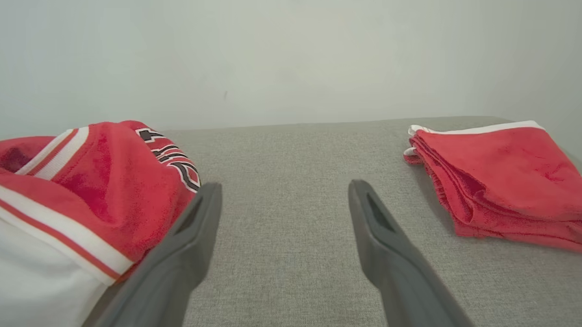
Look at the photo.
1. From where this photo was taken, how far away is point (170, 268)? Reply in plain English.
I'd estimate 7.5 centimetres.
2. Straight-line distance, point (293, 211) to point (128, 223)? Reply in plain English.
About 13.6 centimetres.
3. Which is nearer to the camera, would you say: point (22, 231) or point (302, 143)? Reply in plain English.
Point (22, 231) is closest.
